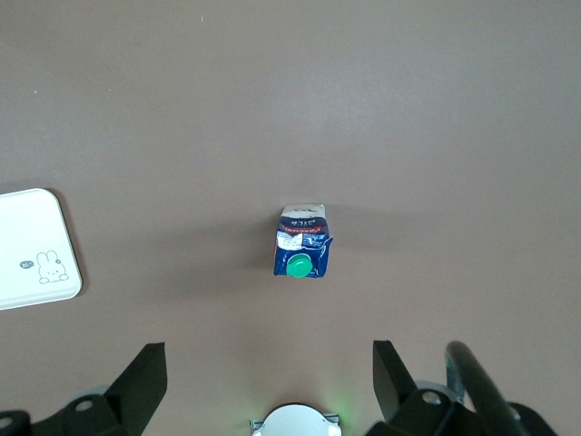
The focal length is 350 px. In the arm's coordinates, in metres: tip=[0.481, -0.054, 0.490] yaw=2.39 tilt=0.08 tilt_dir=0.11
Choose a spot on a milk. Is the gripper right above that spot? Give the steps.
Milk: at (303, 241)
Spot straight below the gripper: (296, 212)
Gap right in the image ≈ 0.013 m
Gap up in the image ≈ -0.021 m
Image right, in the arm's axes = (cos(yaw), sin(yaw)) = (cos(2.39), sin(2.39)) = (-0.731, 0.683)
Image up, in the arm's axes = (-sin(yaw), cos(yaw)) = (-0.683, -0.731)
Move = gap right × image right + gap up × image up = 0.013 × (-0.731, 0.683) + (-0.021) × (-0.683, -0.731) = (0.005, 0.024) m
New position = tip + move = (0.481, -0.054) + (0.005, 0.024) = (0.486, -0.030) m
Distance to move = √(0.005² + 0.024²) = 0.025 m
Lined up (within 0.02 m)? 0.025 ≥ 0.02, so no
